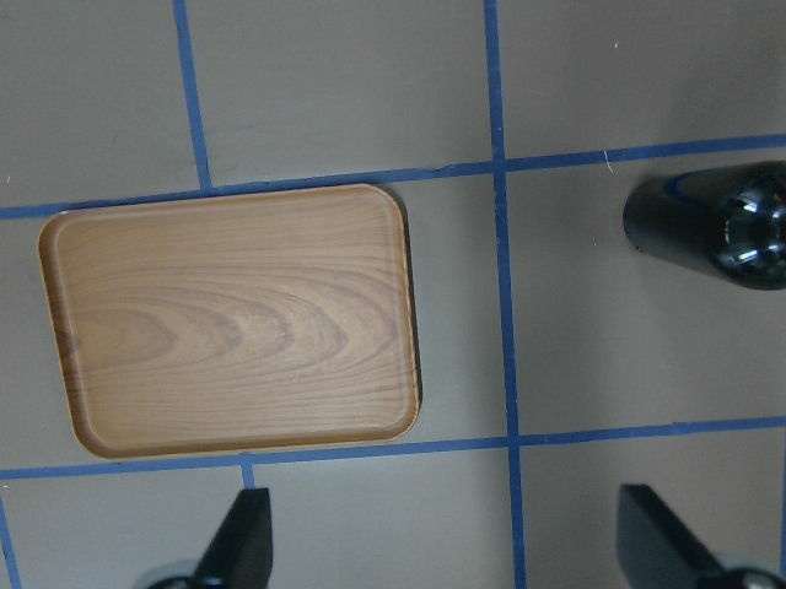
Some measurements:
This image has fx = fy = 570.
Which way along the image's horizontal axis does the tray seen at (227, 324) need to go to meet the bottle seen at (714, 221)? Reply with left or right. Right
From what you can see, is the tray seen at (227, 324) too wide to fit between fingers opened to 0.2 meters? Yes
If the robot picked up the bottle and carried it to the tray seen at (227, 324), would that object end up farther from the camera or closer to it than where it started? Farther
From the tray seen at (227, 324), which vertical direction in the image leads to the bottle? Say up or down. Up
